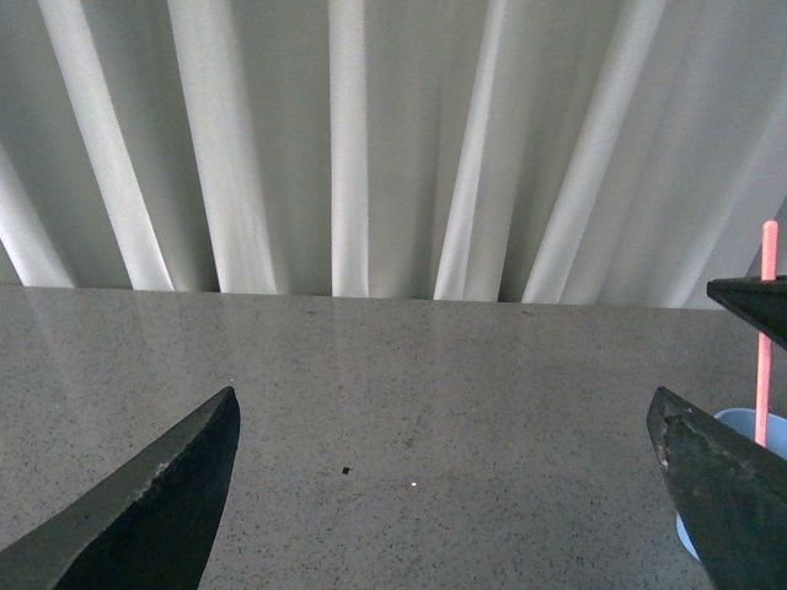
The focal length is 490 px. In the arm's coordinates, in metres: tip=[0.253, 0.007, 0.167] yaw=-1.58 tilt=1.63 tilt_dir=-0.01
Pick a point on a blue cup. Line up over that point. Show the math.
Blue cup: at (739, 418)
Spot straight below the gripper: below the image
Error right in the image ≈ 0.244 m
Error up in the image ≈ 0.191 m
Image right, in the arm's axes = (cos(yaw), sin(yaw)) = (cos(-1.58), sin(-1.58)) = (-0.009, -1.000)
Image up, in the arm's axes = (-sin(yaw), cos(yaw)) = (1.000, -0.009)
Move = error right · image right + error up · image up = 0.244 · (-0.009, -1.000) + 0.191 · (1.000, -0.009) = (0.189, -0.246) m
Target = tip + move = (0.253, 0.007) + (0.189, -0.246) = (0.442, -0.239) m
Distance to move = √(0.189² + (-0.246)²) = 0.310 m
Lined up to begin with (within 0.02 m)? 0.310 ≥ 0.02, so no
